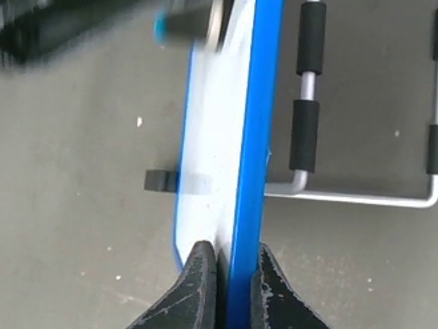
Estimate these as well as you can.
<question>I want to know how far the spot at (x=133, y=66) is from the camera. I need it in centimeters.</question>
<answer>35.7 centimeters.</answer>
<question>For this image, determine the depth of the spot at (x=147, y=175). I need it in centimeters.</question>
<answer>It's about 34.7 centimeters away.</answer>
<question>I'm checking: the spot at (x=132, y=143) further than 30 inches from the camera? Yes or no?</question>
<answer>No.</answer>
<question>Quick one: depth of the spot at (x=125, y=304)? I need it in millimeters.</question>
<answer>It's 354 millimeters away.</answer>
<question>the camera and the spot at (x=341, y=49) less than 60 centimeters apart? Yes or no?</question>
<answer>Yes.</answer>
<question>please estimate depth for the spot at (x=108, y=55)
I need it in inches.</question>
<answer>14.4 inches or so.</answer>
